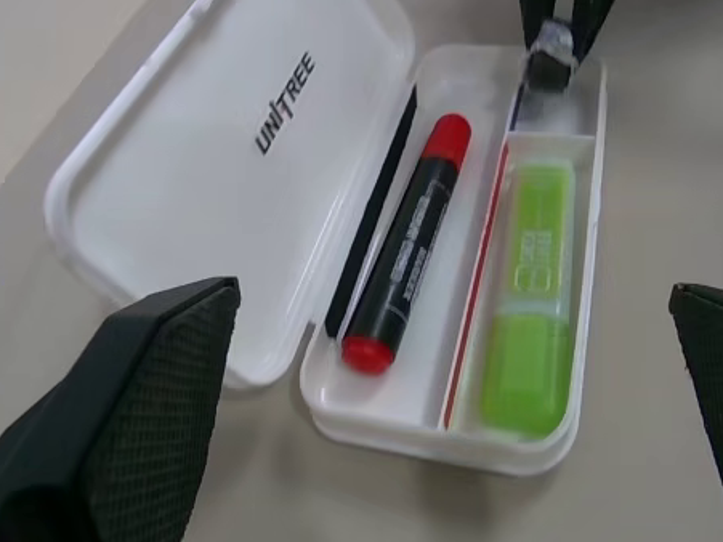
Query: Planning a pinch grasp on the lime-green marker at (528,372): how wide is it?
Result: The real width of the lime-green marker at (528,372) is roughly 2.5cm.
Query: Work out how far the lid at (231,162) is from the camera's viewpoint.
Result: The z-distance from the camera to the lid at (231,162) is 21.5cm.
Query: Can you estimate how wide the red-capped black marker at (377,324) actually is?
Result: In reality, the red-capped black marker at (377,324) is 1.8cm wide.
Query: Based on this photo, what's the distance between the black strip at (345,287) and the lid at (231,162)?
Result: The Euclidean distance from the black strip at (345,287) to the lid at (231,162) measures 6.6cm.
